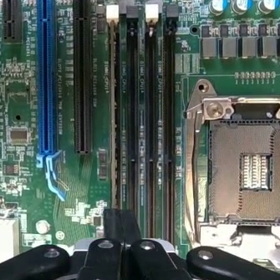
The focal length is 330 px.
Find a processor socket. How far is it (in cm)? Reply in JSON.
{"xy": [257, 170], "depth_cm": 18.2}
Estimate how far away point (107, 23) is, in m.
0.189
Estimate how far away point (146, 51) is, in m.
0.183
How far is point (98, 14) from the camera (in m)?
0.189
